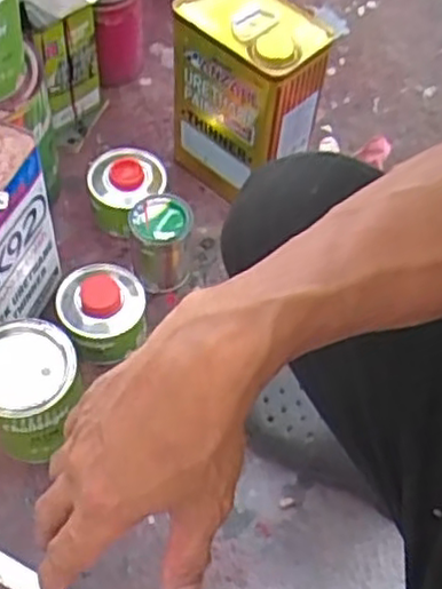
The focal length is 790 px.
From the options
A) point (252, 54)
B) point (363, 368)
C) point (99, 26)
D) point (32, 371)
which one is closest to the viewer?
point (363, 368)

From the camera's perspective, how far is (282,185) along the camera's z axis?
18.65 inches

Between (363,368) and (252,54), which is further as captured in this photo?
(252,54)

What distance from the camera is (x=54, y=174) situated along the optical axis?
102.7 centimetres

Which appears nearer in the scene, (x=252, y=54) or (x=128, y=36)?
(x=252, y=54)

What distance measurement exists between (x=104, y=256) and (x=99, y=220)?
0.049 m

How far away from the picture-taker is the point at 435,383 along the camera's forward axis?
1.564 feet

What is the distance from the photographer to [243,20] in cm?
90.2

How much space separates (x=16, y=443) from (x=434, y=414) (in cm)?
50.7

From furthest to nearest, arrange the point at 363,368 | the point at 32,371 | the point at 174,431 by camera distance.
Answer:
the point at 32,371
the point at 363,368
the point at 174,431

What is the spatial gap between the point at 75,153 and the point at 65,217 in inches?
3.67

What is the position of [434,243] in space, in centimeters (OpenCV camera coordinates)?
(10.6, -2.5, 39.6)

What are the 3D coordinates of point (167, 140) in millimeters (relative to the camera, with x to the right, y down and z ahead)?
(-76, -220, 1126)

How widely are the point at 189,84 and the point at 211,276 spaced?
23.7 centimetres

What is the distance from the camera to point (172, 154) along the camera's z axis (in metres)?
1.143

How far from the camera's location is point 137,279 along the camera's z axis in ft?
3.134

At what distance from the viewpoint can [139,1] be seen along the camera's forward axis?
3.720ft

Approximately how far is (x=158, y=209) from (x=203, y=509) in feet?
1.943

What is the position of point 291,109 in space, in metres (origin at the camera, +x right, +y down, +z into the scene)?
(0.081, -0.214, 0.921)

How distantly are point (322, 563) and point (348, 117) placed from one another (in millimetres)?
676

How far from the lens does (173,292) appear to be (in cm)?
98.2

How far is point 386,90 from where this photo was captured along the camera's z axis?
4.083 ft

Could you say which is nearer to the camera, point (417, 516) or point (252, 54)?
point (417, 516)
